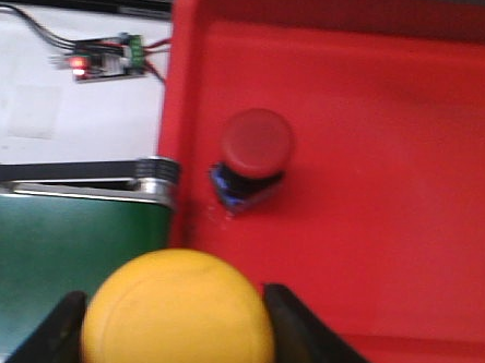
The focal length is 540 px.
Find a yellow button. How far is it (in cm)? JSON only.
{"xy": [177, 337], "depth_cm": 10.0}
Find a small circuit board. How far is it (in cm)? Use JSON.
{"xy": [116, 57], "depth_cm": 37.8}
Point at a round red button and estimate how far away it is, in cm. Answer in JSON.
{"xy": [257, 135], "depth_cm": 27.1}
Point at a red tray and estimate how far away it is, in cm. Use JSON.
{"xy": [390, 226], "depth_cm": 33.4}
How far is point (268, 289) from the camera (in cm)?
11.1
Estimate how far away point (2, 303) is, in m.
0.25
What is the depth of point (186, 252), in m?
0.11
